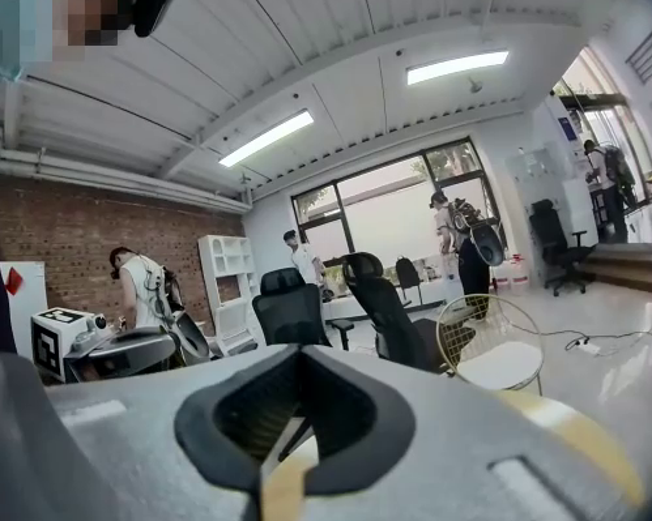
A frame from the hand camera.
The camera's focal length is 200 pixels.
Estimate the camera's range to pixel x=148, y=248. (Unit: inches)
It's 86.0 inches away.
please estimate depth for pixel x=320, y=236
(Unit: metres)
Approximately 3.992 metres.
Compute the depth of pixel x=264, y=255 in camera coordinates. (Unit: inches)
Roughly 161.0 inches.
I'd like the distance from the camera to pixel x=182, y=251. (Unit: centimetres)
About 274.7 centimetres from the camera.
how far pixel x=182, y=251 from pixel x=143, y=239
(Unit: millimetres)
Close to 691 millimetres.
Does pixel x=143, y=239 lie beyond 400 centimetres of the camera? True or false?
false
